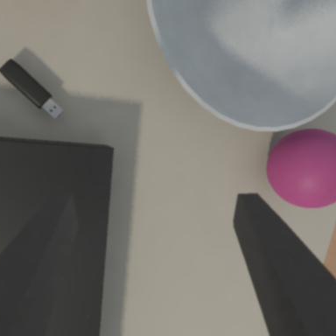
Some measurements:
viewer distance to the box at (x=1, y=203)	165 millimetres
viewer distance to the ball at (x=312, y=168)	213 millimetres
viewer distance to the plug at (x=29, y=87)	181 millimetres
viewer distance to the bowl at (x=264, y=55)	247 millimetres
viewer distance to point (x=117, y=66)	210 millimetres
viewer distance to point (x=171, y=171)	238 millimetres
